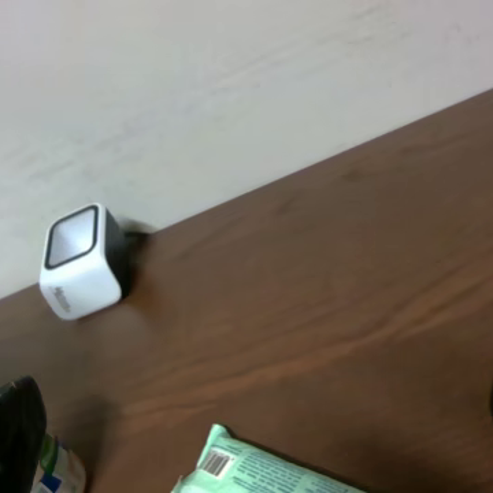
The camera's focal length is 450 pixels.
Q1. How far is it from the fingertips to the teal pack at (237, 470)? In m, please.
A1. 0.180

